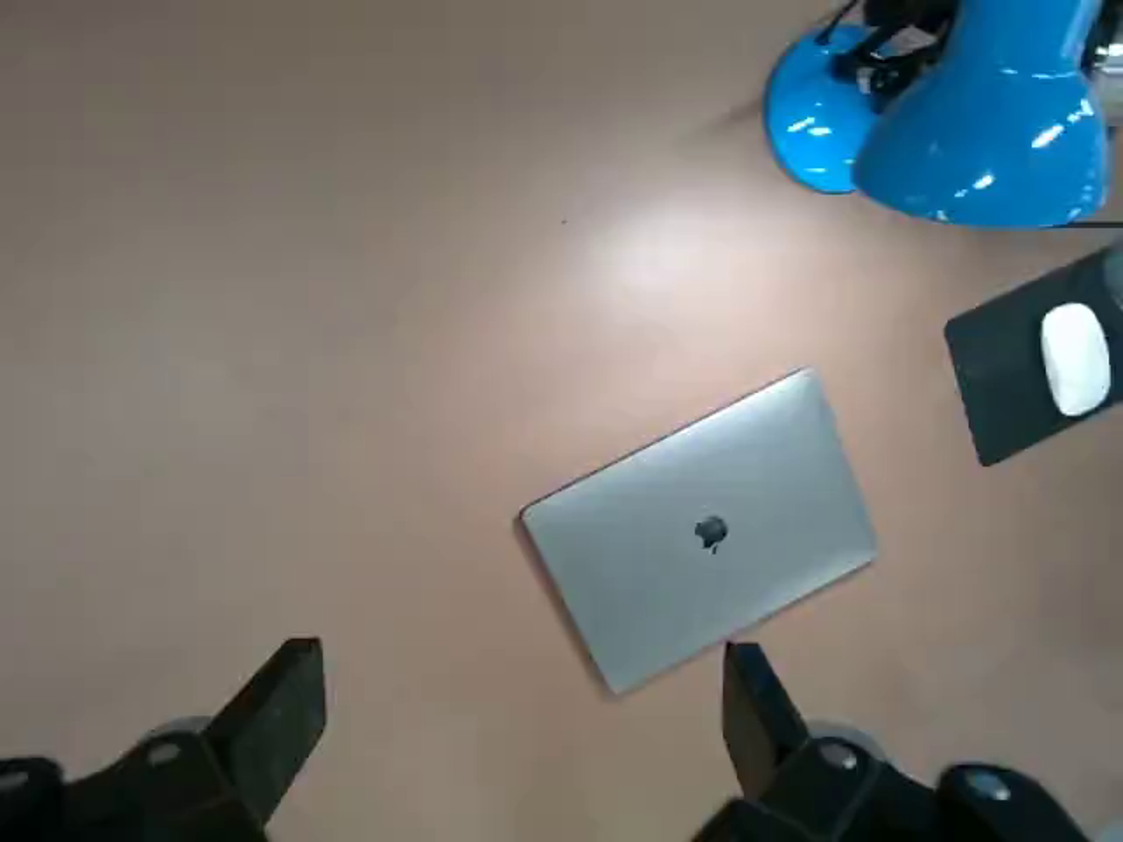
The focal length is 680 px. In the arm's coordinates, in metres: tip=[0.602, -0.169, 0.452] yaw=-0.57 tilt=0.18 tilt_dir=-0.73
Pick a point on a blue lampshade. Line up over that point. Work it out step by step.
Blue lampshade: pixel (995, 141)
Spot straight below the gripper: (472, 411)
Error right in the image: about 0.232 m
Error up in the image: about 0.156 m
Image right, in the arm's axes = (cos(yaw), sin(yaw)) = (cos(-0.57), sin(-0.57)) = (0.842, -0.540)
Image up, in the arm's axes = (-sin(yaw), cos(yaw)) = (0.540, 0.842)
Move = error right * image right + error up * image up = 0.232 * (0.842, -0.540) + 0.156 * (0.540, 0.842) = (0.280, 0.006) m
New position = tip + move = (0.602, -0.169) + (0.280, 0.006) = (0.882, -0.163) m
Distance to move = sqrt(0.280^2 + 0.006^2) = 0.280 m
Lined up already (within 0.02 m)? 0.280 >= 0.02, so no
